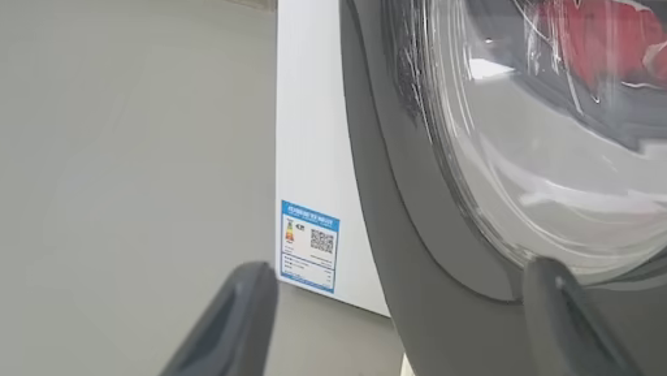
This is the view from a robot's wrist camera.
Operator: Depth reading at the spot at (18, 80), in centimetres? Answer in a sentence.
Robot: The estimated depth of the spot at (18, 80) from the camera is 108.9cm.
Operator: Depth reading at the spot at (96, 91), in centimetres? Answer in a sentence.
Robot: The estimated depth of the spot at (96, 91) from the camera is 106.3cm.
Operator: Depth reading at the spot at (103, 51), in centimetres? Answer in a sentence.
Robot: The estimated depth of the spot at (103, 51) from the camera is 117.7cm.
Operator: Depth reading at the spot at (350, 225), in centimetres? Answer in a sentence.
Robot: The estimated depth of the spot at (350, 225) from the camera is 63.9cm.
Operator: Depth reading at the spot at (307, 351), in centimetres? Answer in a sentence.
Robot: The estimated depth of the spot at (307, 351) from the camera is 67.9cm.
